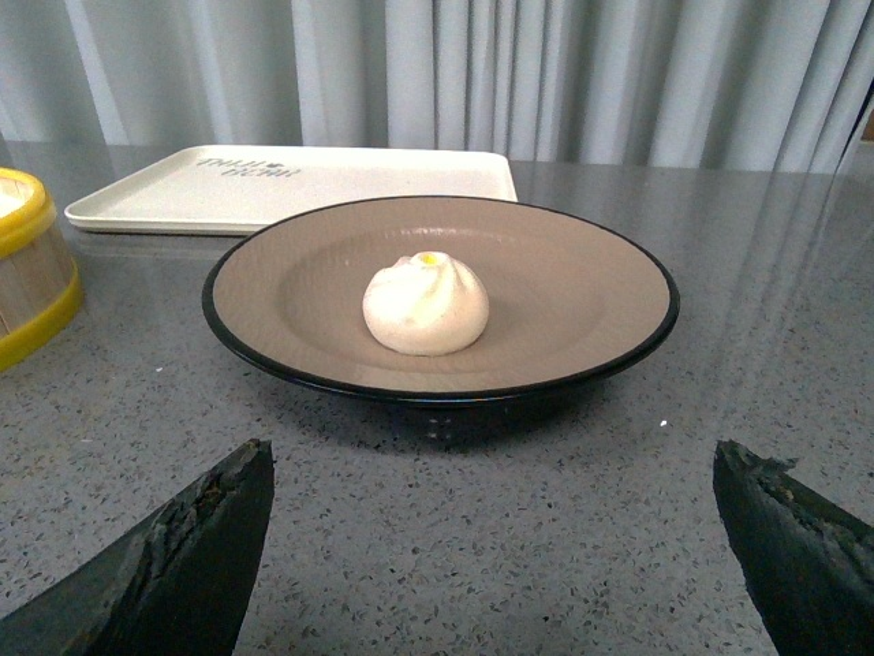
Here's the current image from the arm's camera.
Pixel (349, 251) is 1.4 inches above the work surface.
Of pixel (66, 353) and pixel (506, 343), pixel (506, 343) is higher.
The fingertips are 3.4 inches off the work surface.
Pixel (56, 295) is 0.7 inches above the work surface.
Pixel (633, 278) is 1.8 inches above the work surface.
